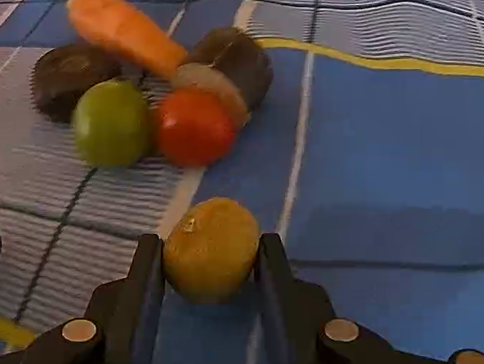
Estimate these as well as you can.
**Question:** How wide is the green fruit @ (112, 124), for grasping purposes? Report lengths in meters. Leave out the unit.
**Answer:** 0.030

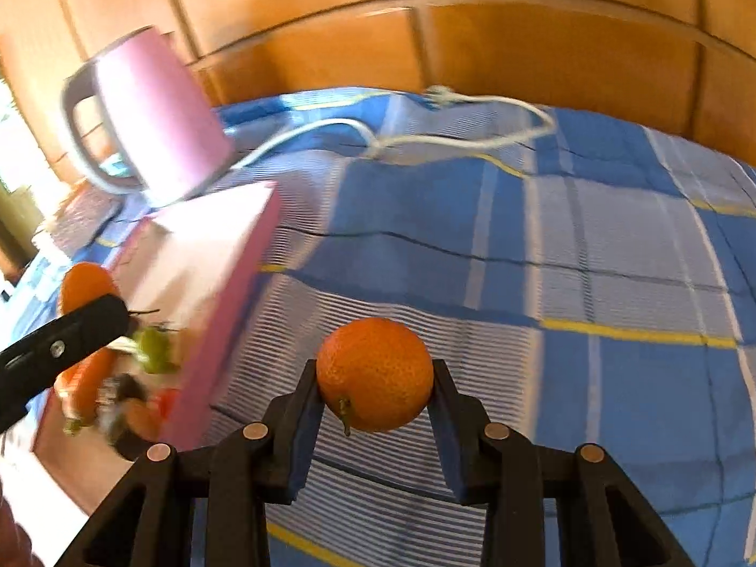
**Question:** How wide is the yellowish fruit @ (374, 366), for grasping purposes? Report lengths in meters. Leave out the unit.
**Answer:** 0.037

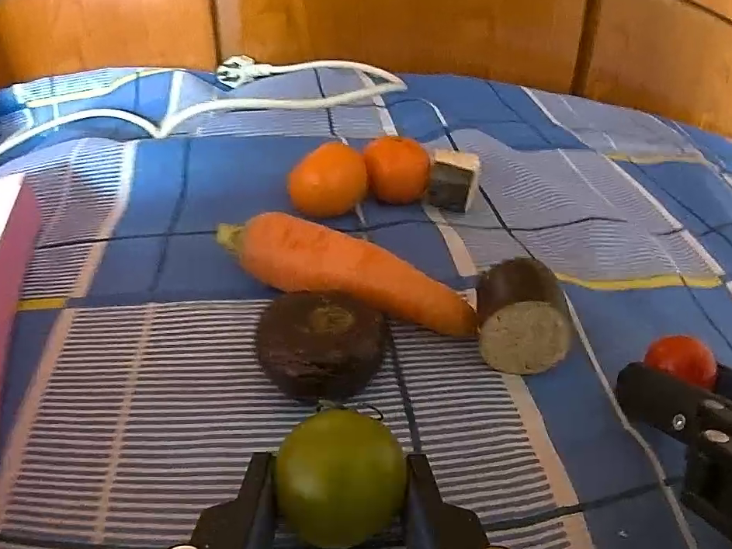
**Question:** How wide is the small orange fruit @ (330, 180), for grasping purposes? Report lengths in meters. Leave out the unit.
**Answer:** 0.040

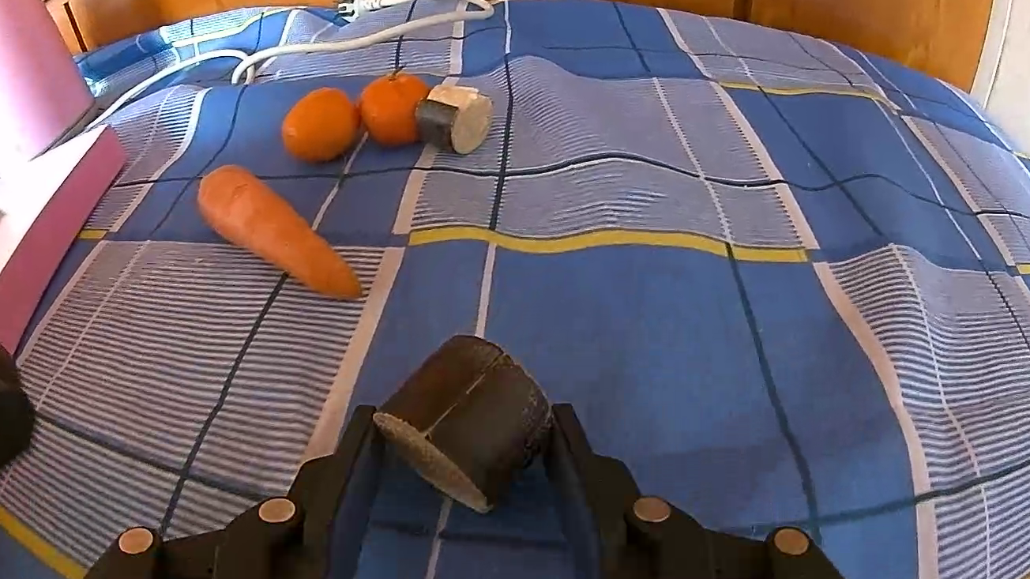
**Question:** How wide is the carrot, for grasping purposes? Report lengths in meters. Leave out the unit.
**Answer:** 0.020

